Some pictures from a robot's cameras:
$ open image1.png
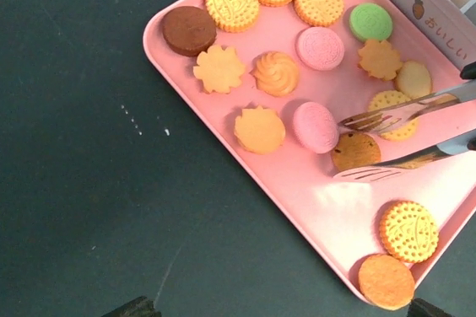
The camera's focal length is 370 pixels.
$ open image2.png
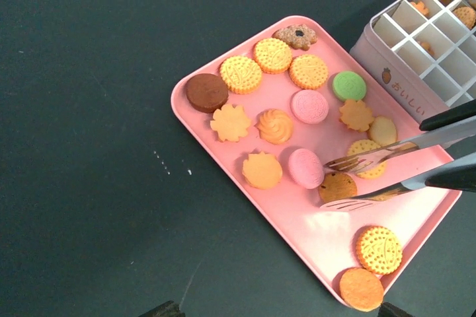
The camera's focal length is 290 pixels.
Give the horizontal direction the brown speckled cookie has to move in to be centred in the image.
Left.
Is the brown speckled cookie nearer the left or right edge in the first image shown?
Right.
